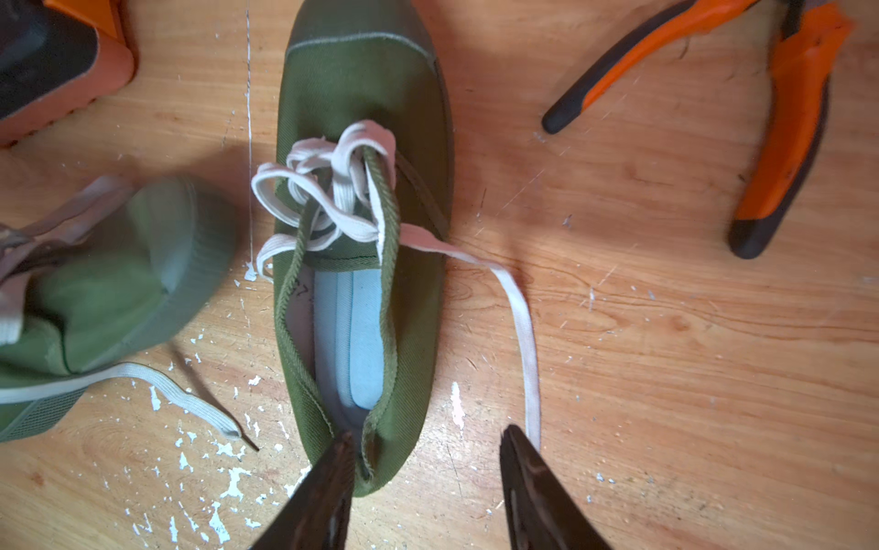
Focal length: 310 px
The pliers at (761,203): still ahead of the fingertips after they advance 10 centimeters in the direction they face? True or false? False.
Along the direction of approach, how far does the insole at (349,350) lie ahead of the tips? Approximately 3.3 inches.
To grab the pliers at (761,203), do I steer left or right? Right.
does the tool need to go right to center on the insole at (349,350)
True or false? False.
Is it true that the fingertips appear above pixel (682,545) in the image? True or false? True.
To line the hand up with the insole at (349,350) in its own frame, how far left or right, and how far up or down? 2.0 inches to the left and 1.5 inches down.
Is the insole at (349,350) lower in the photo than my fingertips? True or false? False.
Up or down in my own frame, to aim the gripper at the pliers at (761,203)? Up.
